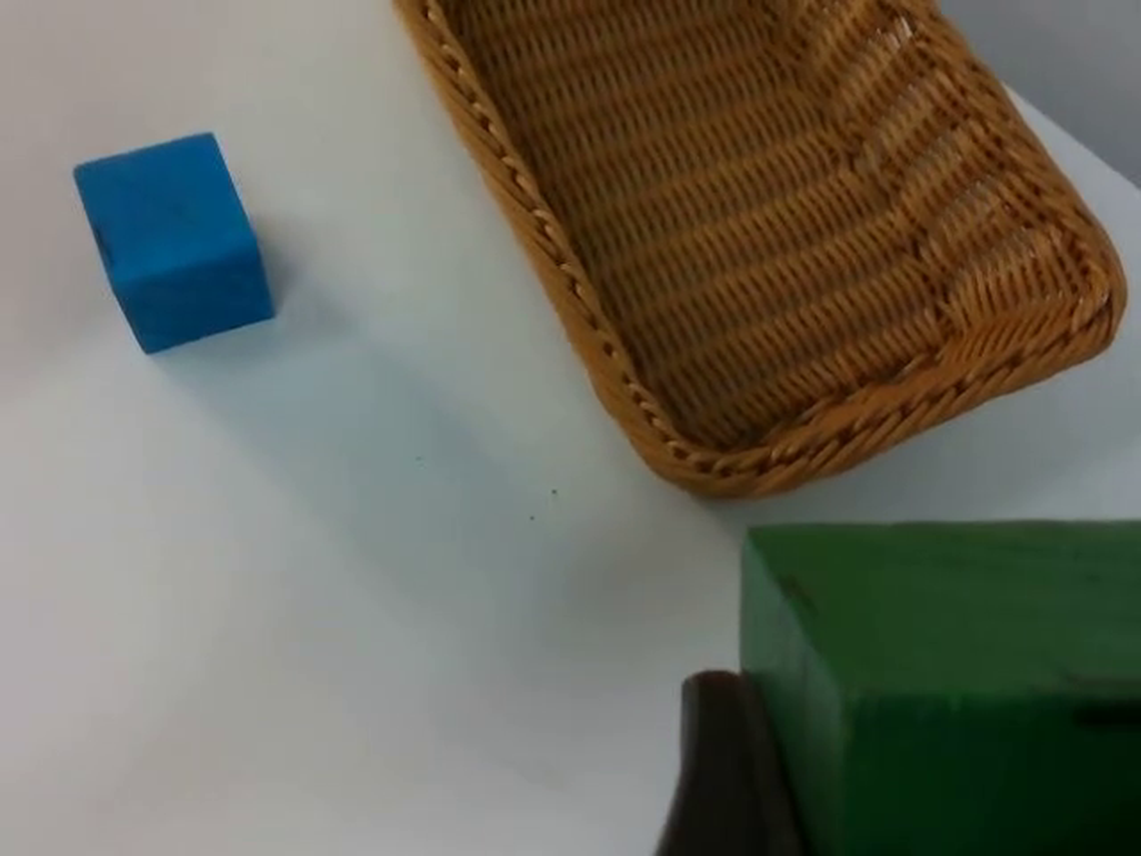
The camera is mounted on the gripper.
- If I'm looking through this camera, how far away is the basket?
- The basket sits about 44.3 centimeters away.
- Width of the blue cube at (172, 230) please.
- roughly 4.9 centimeters
- How far do you reckon the blue cube at (172, 230) is from the green cube at (949, 669)?
- Around 33.9 centimeters, point to point.
- Which of these two is further from the camera: the blue cube at (172, 230), the green cube at (949, 669)?
- The blue cube is more distant.
